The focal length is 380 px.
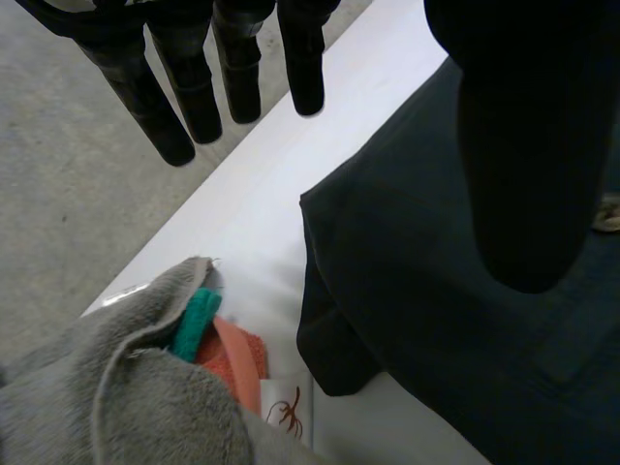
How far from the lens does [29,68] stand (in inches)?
17.71

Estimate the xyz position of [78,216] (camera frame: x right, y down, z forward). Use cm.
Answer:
(-31.0, -2.6, 50.4)

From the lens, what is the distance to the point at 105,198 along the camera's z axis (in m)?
0.520

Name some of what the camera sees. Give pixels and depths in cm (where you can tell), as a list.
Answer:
- teal cloth (198, 321): 25.2 cm
- orange cloth (241, 353)

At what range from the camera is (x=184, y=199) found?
586 millimetres

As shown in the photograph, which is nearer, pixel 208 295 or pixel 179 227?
pixel 208 295

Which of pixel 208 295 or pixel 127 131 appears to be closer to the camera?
pixel 208 295

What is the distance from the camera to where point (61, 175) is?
48.5 centimetres

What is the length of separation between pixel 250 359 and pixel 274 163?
32.8cm

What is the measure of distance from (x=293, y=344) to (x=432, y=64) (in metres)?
0.430

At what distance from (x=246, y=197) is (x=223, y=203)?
1.60 inches

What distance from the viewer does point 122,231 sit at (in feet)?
1.770

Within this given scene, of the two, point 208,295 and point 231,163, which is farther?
point 231,163

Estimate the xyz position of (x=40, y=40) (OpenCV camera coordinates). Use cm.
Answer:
(-32.5, -23.5, 45.3)

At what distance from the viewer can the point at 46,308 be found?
1.628ft

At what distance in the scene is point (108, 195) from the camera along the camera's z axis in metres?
0.522

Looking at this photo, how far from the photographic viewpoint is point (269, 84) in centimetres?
65.0

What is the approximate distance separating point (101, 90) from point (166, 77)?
0.090 metres
